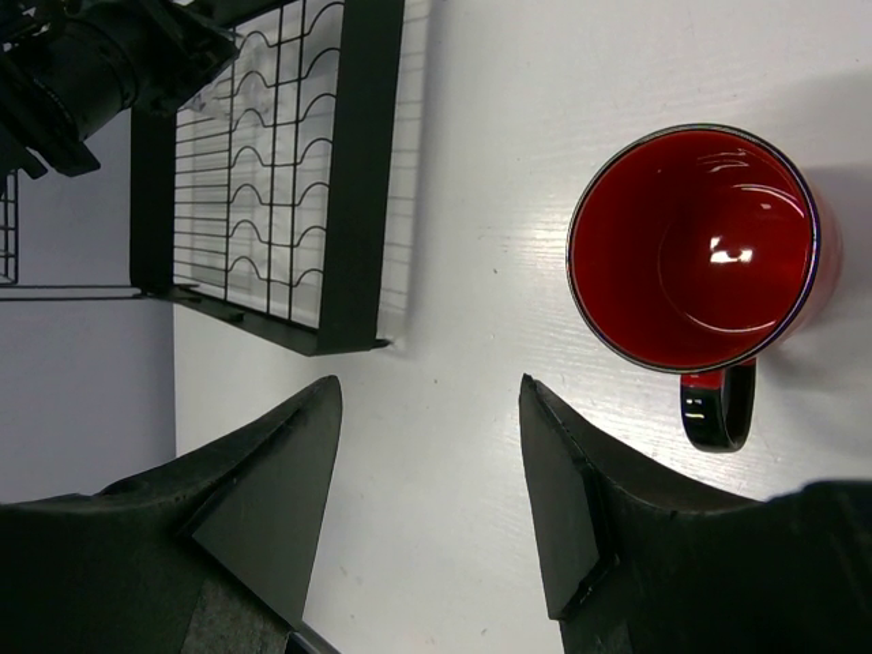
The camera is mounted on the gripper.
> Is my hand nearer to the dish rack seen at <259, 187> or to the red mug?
red mug
